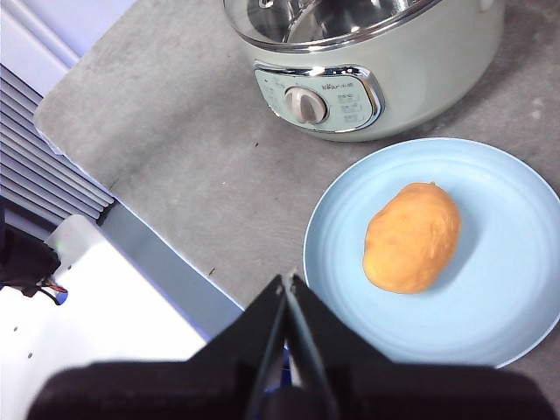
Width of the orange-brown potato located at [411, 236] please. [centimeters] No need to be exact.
It measures about 6 centimeters.
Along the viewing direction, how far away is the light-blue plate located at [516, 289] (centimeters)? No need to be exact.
Around 29 centimeters.
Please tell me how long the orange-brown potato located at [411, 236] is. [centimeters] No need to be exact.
I'd say 9 centimeters.
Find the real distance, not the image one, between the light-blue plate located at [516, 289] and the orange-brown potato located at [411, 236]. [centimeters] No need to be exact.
My estimate is 9 centimeters.
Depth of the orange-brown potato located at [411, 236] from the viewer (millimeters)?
It's roughly 282 millimeters from the lens.
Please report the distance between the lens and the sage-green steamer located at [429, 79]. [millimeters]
Roughly 322 millimeters from the viewpoint.
